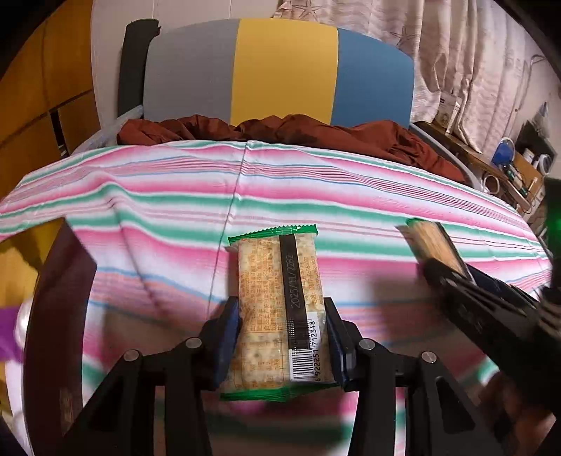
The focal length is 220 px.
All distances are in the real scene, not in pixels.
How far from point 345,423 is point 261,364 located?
61 millimetres

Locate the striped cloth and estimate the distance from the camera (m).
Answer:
[157,210], 0.177 m

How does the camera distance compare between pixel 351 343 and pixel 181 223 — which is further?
pixel 181 223

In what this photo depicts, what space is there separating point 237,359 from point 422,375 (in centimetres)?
7.9

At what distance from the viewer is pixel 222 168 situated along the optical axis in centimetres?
23.0

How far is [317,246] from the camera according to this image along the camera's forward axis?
6.56 inches

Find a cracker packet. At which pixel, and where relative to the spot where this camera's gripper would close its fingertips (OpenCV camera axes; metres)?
(280, 309), offset (0.001, -0.002, -0.027)

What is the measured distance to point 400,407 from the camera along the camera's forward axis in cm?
8.4

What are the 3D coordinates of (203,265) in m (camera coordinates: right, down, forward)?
(-0.053, 0.015, 0.143)

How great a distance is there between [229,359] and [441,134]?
1.16 m

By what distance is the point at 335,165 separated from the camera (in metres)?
0.27

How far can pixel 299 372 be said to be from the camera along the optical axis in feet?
0.27

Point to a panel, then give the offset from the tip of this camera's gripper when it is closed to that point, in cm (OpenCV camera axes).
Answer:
[280,70], offset (0.6, -65.0, 45.0)

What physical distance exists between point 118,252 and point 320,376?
0.17 metres

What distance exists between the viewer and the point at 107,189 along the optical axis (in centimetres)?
18.3

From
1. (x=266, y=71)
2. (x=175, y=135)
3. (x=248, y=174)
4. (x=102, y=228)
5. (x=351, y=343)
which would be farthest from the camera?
(x=266, y=71)

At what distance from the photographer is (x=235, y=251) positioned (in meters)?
0.15

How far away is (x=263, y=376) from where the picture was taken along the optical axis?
0.269 ft

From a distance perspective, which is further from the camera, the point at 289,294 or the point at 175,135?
the point at 175,135

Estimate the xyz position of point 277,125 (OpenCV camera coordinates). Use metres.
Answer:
(-0.003, -0.187, 0.304)
